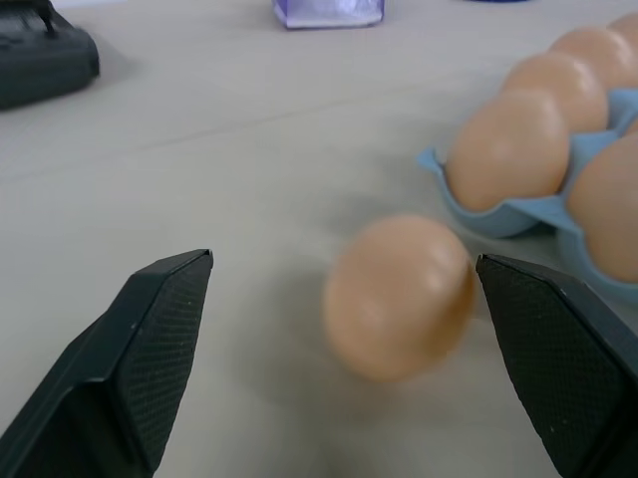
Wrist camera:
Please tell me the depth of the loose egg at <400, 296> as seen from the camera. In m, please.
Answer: 0.096 metres
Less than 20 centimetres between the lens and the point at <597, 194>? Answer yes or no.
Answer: yes
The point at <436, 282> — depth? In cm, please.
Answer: 9.5 centimetres
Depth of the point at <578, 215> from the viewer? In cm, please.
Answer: 11.1 centimetres
